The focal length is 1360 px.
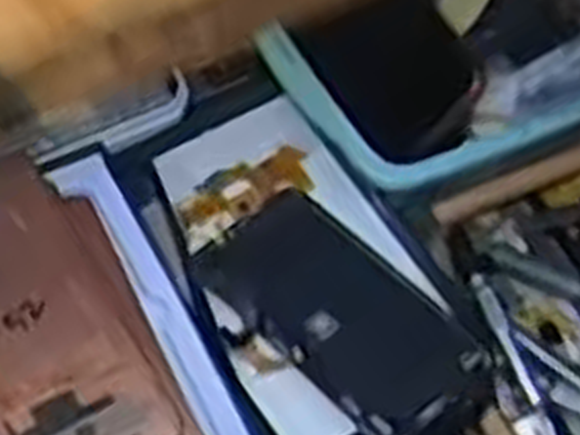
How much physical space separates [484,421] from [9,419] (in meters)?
0.208

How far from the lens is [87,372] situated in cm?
53.6

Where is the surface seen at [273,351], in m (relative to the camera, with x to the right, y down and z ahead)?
(-0.007, 0.058, 0.590)

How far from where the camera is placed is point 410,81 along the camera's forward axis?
0.636 m

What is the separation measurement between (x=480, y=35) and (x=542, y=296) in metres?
0.130

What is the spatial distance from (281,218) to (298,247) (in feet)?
0.064

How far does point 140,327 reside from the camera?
55.3 cm

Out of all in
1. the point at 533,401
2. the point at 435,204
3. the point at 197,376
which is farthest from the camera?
the point at 435,204

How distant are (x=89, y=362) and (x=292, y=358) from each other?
0.093 meters

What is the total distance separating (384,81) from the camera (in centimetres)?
63.8

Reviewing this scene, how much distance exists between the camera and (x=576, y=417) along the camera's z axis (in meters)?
0.602

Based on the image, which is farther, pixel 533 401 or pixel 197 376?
pixel 533 401

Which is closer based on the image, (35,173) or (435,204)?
(35,173)

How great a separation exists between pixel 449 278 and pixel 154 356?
0.151m

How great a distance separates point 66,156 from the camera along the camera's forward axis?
59.5 cm

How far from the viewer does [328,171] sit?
0.644m

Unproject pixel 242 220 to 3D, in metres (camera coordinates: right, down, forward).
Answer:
(-0.022, 0.001, 0.633)

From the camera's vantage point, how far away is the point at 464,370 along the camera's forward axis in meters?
0.570

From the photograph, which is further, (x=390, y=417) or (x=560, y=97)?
(x=560, y=97)

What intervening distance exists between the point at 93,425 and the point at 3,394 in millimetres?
38

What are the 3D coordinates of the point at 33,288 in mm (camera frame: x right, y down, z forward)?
(-104, 29, 554)

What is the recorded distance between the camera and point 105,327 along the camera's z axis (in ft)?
1.794

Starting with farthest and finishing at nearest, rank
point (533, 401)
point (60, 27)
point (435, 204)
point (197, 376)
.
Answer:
point (435, 204) > point (533, 401) > point (197, 376) > point (60, 27)
